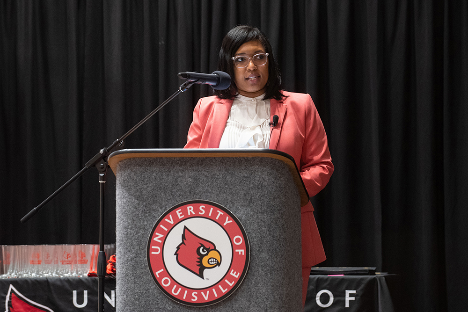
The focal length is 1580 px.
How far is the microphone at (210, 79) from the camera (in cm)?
437.3
